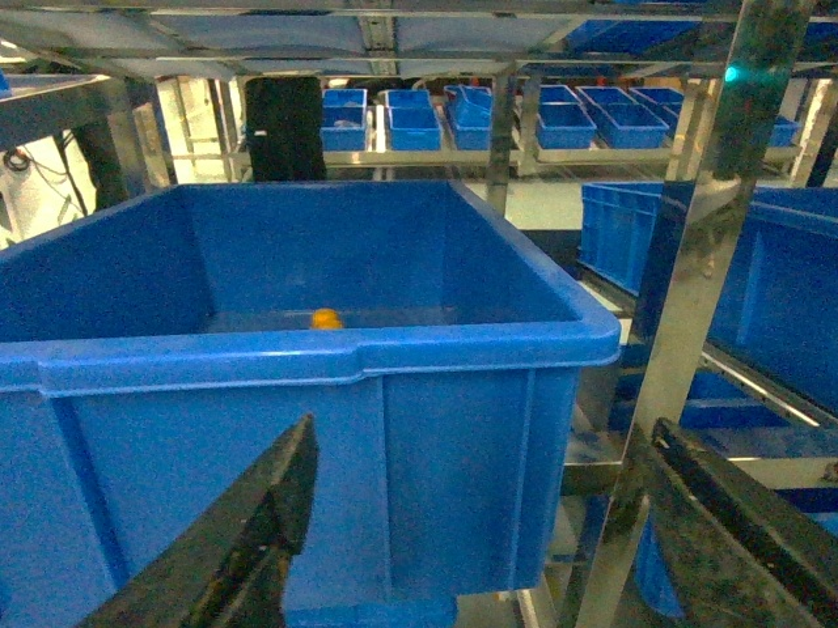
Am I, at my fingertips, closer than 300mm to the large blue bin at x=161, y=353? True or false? True.
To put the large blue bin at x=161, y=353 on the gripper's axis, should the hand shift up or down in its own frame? Down.
